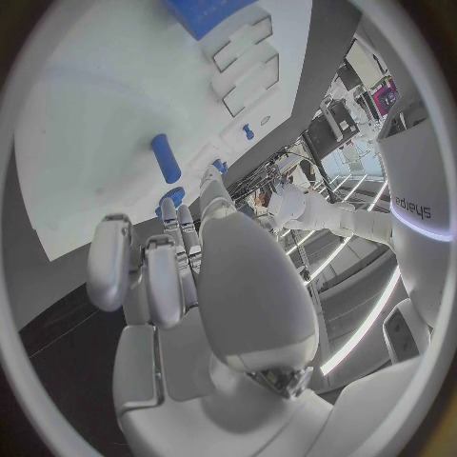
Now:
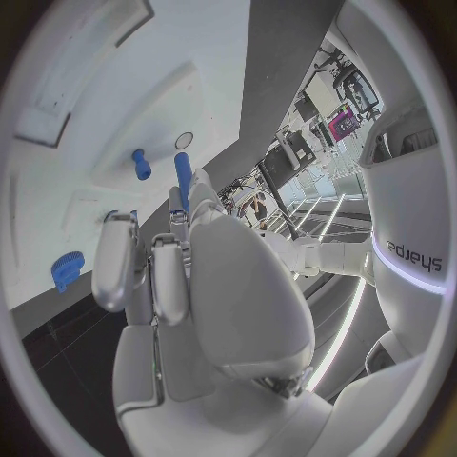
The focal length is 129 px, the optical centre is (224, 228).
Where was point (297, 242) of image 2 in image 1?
[335, 204]
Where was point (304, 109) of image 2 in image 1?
[346, 77]
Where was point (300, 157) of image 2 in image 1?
[343, 128]
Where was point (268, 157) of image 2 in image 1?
[312, 127]
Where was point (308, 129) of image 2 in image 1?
[353, 99]
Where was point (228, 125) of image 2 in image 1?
[286, 109]
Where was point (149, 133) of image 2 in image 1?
[252, 116]
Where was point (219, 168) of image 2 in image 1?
[274, 136]
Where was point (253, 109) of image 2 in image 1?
[301, 98]
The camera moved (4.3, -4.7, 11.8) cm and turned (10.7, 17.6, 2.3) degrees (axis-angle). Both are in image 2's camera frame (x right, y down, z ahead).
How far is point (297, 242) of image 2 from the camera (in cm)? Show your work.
Match in image 1: (335, 204)
Lens distortion: too large to triangulate
Estimated depth ≈ 43.1 cm
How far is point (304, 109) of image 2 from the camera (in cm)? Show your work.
Match in image 1: (346, 77)
Lens distortion: too large to triangulate
Estimated depth ≈ 140.6 cm
